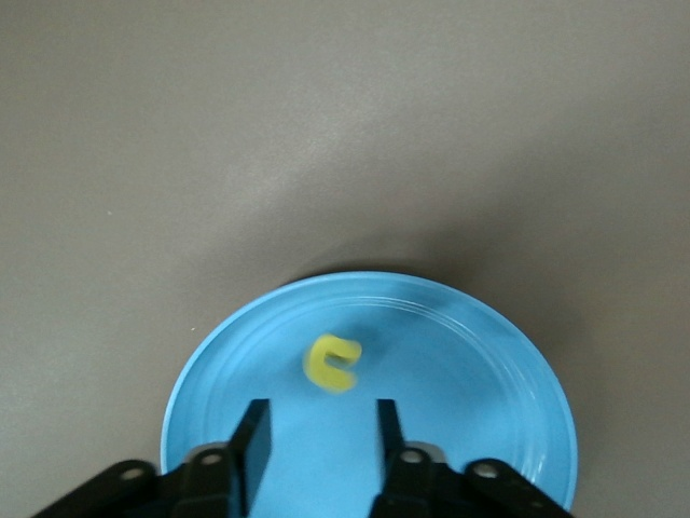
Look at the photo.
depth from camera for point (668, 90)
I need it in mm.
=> Around 183 millimeters.
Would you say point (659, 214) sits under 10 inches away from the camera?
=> Yes.
